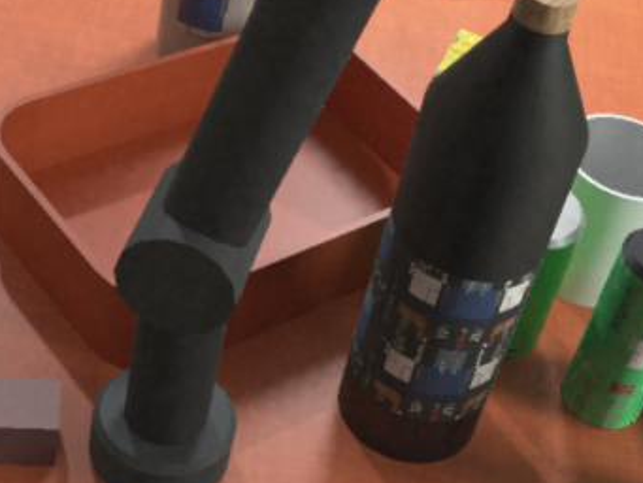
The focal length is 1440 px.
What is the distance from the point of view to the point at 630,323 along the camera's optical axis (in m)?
0.845

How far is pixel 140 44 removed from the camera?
1.114 m

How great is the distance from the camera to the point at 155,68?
0.993 meters

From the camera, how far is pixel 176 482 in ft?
2.596

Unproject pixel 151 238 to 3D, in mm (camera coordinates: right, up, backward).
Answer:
(-80, 1, -682)

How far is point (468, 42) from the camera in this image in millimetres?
1149

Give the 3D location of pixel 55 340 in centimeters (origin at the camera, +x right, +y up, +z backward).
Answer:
(-16.1, -6.0, -88.2)

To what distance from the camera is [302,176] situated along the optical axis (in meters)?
1.031

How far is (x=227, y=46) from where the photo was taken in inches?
40.36

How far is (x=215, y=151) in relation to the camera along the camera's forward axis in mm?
654

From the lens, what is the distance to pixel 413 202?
751 millimetres
